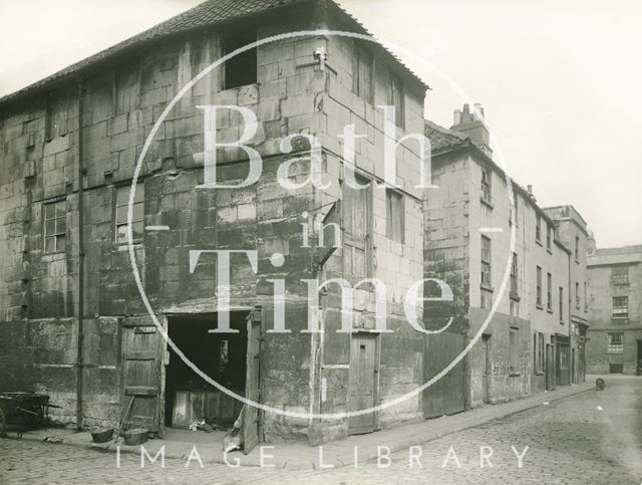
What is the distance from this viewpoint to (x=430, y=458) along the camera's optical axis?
10.2 m

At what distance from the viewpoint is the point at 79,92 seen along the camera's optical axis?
14.8 m

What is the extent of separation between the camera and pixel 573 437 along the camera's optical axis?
1291 centimetres

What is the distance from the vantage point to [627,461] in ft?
32.8

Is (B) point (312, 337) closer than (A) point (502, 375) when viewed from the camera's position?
Yes

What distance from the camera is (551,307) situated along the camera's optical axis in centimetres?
2928

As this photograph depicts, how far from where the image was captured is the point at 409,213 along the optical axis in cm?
1518

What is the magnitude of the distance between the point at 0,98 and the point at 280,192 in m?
9.47

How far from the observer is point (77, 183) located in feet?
48.2

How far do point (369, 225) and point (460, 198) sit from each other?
735cm

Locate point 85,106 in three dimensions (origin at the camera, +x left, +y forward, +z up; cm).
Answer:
(557, 1477, 321)

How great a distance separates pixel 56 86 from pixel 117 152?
295cm

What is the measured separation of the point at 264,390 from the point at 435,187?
33.4ft

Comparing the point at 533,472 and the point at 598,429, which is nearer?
the point at 533,472

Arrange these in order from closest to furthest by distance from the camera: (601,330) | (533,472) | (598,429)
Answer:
(533,472) → (598,429) → (601,330)

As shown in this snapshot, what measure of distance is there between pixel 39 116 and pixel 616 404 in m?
20.3

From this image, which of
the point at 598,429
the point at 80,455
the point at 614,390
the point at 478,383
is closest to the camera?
the point at 80,455

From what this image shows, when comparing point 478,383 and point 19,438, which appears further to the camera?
point 478,383

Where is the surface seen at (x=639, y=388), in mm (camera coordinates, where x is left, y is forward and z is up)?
(-15898, 31141, -7261)

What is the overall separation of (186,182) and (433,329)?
10.1m

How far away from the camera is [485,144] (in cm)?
2431

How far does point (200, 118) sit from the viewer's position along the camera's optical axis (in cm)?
1271

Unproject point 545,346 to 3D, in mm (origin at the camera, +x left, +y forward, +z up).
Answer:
(-10108, 28125, -4703)
